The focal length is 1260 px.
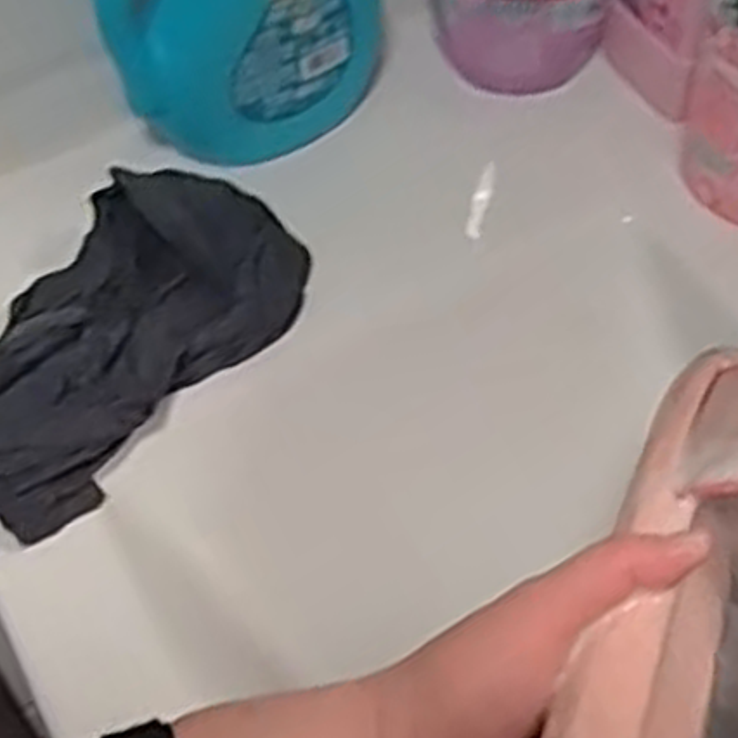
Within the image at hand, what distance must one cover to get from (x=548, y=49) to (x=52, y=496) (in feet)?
1.250

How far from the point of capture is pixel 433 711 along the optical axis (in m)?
0.355

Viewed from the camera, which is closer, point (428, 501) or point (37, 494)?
point (37, 494)

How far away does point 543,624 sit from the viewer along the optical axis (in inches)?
14.26

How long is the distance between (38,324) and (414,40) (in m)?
0.292

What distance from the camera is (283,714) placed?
358 millimetres

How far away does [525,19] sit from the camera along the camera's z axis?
2.333 ft

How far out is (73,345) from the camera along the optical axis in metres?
0.587

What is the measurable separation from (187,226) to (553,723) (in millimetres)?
337

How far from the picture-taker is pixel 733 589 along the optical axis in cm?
44.4

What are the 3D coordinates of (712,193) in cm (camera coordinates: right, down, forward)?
(18.2, -9.3, 65.5)

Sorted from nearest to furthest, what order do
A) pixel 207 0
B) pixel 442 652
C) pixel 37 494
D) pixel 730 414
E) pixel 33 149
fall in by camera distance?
1. pixel 442 652
2. pixel 730 414
3. pixel 37 494
4. pixel 207 0
5. pixel 33 149

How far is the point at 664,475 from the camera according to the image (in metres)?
0.420

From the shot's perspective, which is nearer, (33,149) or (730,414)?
(730,414)

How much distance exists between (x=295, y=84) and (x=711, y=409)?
1.073 feet

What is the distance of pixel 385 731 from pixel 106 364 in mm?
281

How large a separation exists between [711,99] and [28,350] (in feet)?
1.189

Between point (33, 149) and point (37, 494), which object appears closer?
point (37, 494)

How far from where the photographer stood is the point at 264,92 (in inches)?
26.23

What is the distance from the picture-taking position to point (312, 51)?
665 mm

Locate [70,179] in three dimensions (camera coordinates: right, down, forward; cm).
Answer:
(-16.7, -10.7, 71.5)

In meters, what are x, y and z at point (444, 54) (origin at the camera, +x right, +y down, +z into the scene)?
(0.045, -0.186, 0.739)

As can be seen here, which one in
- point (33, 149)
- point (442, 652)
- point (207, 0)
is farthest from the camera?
point (33, 149)
